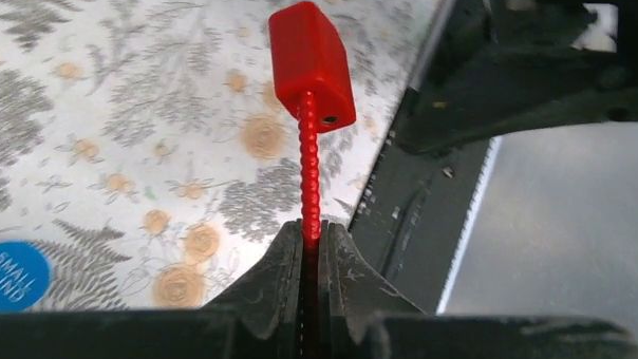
farthest of the blue disc and the red lock at [311, 70]: The blue disc.
measured distance the red lock at [311, 70] to the blue disc at [10, 274]: 30 cm.
approx. length of the red lock at [311, 70]: 4 cm.
